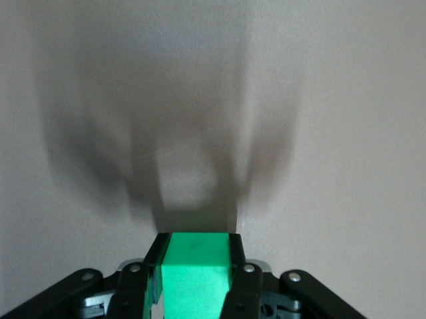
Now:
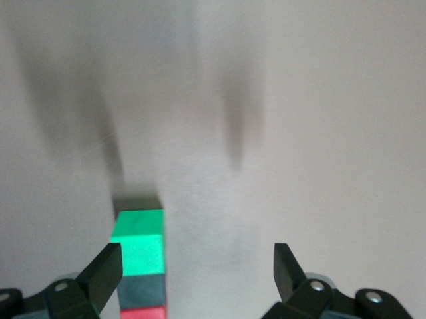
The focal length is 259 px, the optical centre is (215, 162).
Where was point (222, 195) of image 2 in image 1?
[317, 228]
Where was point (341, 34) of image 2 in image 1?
out of view
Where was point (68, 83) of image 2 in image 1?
[155, 65]
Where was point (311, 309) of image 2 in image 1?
on the gripper
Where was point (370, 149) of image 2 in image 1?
out of view
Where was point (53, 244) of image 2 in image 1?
[101, 262]
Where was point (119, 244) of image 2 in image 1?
on the gripper
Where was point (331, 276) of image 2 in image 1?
out of view
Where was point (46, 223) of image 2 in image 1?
[96, 235]
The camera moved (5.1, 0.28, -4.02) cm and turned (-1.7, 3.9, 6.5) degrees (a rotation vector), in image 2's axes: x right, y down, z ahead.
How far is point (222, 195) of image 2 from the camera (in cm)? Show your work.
Match in image 1: (317, 228)
Lens distortion: small
Corrected for the turn = (317, 228) rotated by (1.7, -3.9, -6.5) degrees = (303, 208)
Shift in x = 303 - 222 = 81 px
Pixels from centre = 303 - 215 = 88 px
Depth = (focal length * move right - pixels from centre * move ahead) / shift = (259 * 5.1 - 88 * (-4.02)) / 81 = (1320.9 - (-353.76)) / 81 = 1674.66 / 81 = 20.7 cm
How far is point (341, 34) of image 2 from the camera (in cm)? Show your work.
Match in image 1: out of view, so can't triangulate
Depth ~ 17.6 cm
